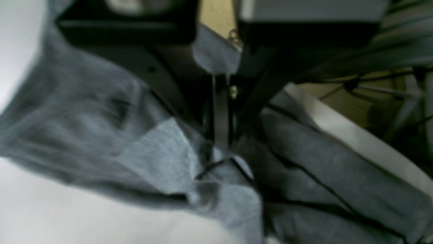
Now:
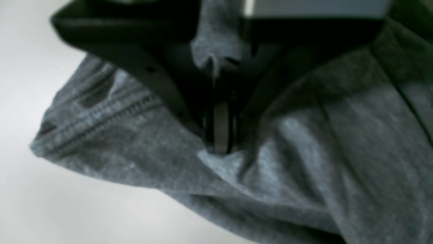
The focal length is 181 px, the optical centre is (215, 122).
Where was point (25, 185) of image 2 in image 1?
out of view
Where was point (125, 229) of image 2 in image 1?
out of view
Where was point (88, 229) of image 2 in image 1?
out of view
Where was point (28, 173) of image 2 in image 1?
out of view
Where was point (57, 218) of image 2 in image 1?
out of view
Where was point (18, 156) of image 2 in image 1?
out of view
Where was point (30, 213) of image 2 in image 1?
out of view
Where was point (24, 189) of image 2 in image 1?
out of view
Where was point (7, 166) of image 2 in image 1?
out of view
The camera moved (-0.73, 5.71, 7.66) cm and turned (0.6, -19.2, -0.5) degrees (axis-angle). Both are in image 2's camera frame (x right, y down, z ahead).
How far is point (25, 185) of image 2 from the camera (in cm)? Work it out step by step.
Match in image 1: out of view, so can't triangulate
Estimated depth ≈ 17.5 cm
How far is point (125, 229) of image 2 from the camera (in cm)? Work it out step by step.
Match in image 1: out of view, so can't triangulate
Estimated depth ≈ 16.9 cm
